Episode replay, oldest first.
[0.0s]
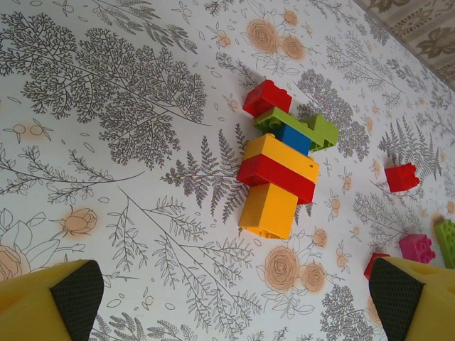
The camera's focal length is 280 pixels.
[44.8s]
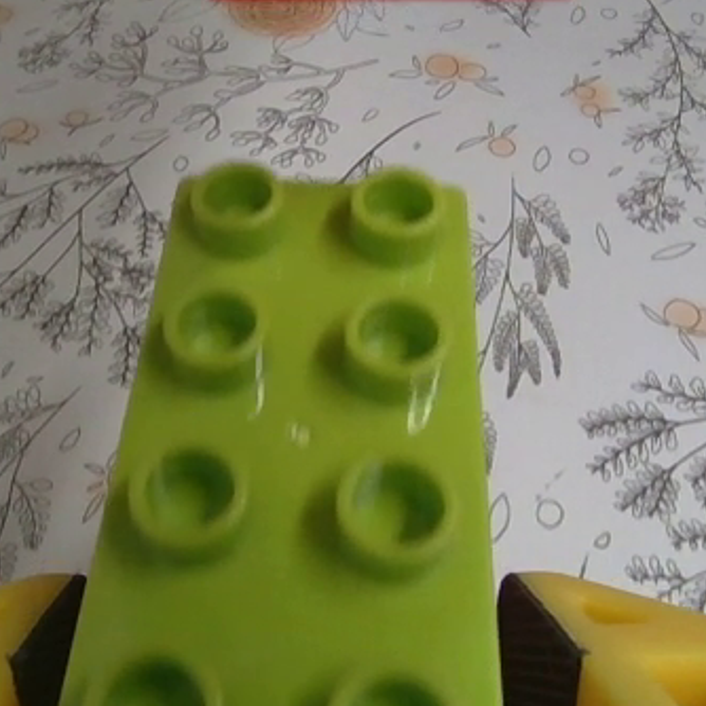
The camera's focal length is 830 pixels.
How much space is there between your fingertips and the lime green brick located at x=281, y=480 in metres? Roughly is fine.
0.03
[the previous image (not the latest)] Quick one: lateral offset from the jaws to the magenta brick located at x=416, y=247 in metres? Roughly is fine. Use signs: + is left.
-0.22
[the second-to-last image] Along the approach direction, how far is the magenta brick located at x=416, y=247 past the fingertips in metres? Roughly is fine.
0.19
